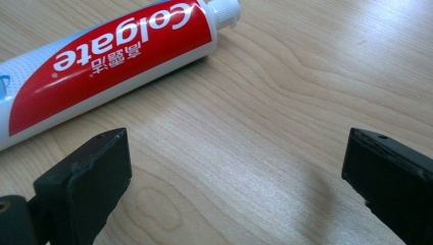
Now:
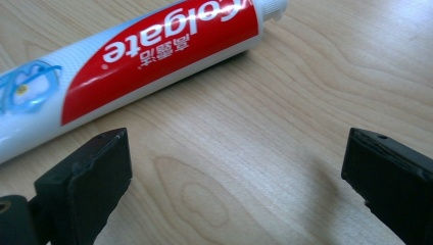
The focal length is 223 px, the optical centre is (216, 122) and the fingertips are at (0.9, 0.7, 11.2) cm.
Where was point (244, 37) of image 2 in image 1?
[198, 43]
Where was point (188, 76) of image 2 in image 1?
[146, 83]
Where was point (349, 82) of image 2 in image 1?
[303, 84]
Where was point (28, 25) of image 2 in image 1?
out of view
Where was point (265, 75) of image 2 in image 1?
[223, 80]
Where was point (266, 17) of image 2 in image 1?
[220, 25]
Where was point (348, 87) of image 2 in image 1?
[302, 89]
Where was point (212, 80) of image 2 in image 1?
[171, 86]
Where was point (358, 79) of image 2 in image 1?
[312, 81]
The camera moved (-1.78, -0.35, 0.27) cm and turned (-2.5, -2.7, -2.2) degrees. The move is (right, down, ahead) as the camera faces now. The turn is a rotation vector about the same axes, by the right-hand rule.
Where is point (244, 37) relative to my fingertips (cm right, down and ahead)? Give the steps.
Match in image 1: (198, 43)
Lens distortion: small
Corrected for the turn = (198, 43) rotated by (2.5, 2.7, 2.2) degrees = (212, 32)
Shift in x = 212 - 244 = -32 px
Pixels from centre = 212 - 216 = -4 px
Depth = (focal length * move right - pixels from centre * move ahead) / shift = (223 * (-1.78) - (-4) * 0.27) / (-32) = (-396.94 - (-1.08)) / (-32) = -395.86 / (-32) = 12.4 cm
Right of the camera = (x - centre x) * depth / focal length = (244 - 216) * 12.4 / 223 = 1.6 cm
Down from the camera = (y - centre y) * depth / focal length = (37 - 122) * 12.4 / 223 = -4.7 cm
Offset = (right, down, depth) - fingertips = (1.6, -4.7, 12.4) - (0.9, 0.7, 11.2) = (0.7, -5.4, 1.2) cm
Between the fingers? no
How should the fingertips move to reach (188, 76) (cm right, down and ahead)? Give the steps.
Match in image 1: (146, 83)
Lens distortion: small
Corrected for the turn = (146, 83) rotated by (2.5, 2.7, 2.2) degrees = (159, 71)
Shift in x = 159 - 188 = -29 px
Pixels from centre = 159 - 216 = -57 px
Depth = (focal length * move right - pixels from centre * move ahead) / shift = (223 * (-1.78) - (-57) * 0.27) / (-29) = (-396.94 - (-15.39)) / (-29) = -381.55 / (-29) = 13.2 cm
Right of the camera = (x - centre x) * depth / focal length = (188 - 216) * 13.2 / 223 = -1.7 cm
Down from the camera = (y - centre y) * depth / focal length = (76 - 122) * 13.2 / 223 = -2.7 cm
Offset = (right, down, depth) - fingertips = (-1.7, -2.7, 13.2) - (0.9, 0.7, 11.2) = (-2.6, -3.4, 2.0) cm
Between the fingers? no
